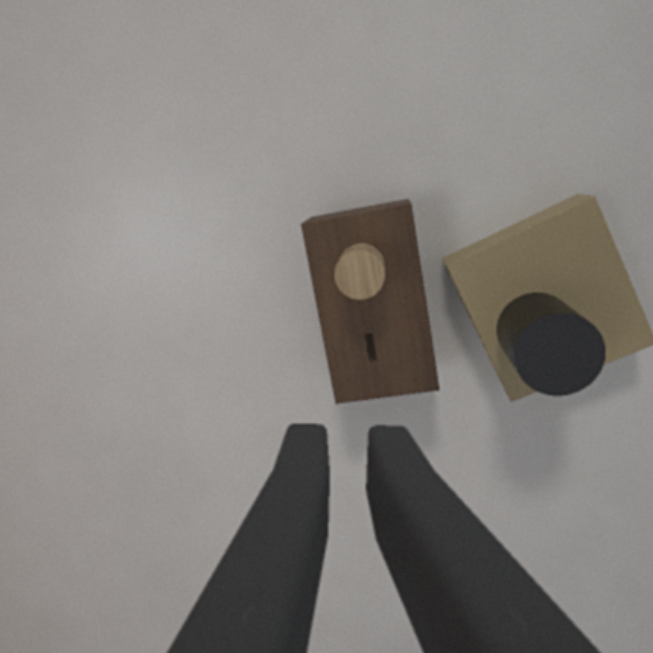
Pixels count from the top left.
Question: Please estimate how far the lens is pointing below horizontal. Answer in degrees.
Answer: 74°

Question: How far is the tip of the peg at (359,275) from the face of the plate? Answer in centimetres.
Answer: 2 cm

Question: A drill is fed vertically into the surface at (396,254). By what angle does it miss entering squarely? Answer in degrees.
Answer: 0°

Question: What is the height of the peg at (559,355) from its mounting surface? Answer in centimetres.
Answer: 4 cm

